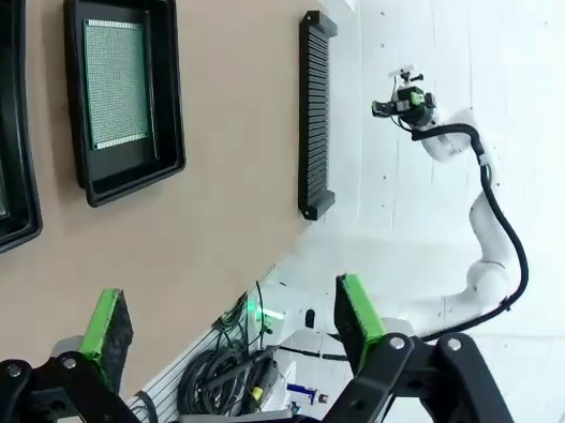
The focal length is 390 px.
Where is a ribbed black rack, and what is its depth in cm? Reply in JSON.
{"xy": [315, 198], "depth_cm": 91.8}
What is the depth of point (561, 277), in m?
1.541
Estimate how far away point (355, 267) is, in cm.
207.3
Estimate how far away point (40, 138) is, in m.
0.278
